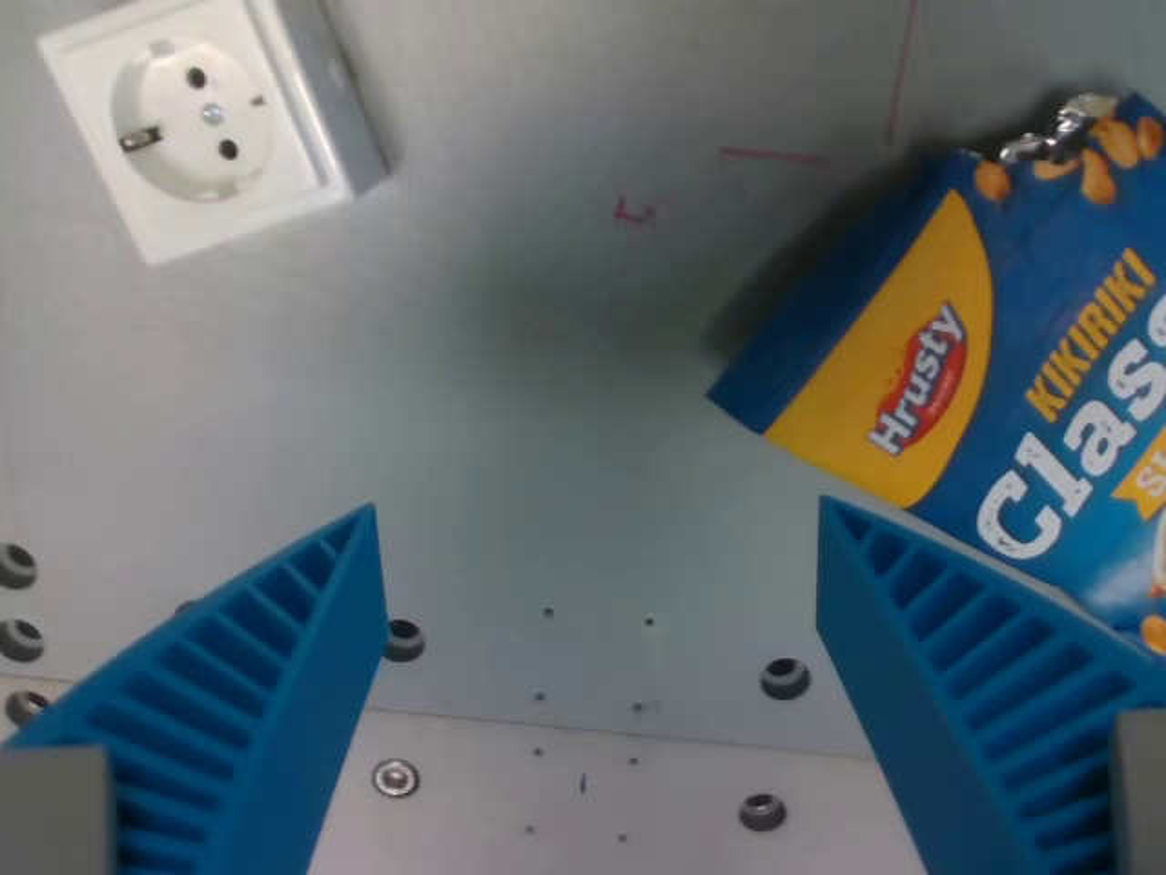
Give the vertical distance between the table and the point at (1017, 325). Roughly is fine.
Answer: 3 cm.
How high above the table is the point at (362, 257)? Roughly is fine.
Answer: 0 cm.
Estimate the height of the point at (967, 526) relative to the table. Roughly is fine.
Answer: 3 cm.
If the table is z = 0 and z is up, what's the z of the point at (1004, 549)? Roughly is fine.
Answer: 3 cm.
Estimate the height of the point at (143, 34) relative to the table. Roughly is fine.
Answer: 5 cm.
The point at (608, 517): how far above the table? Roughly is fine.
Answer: 0 cm.
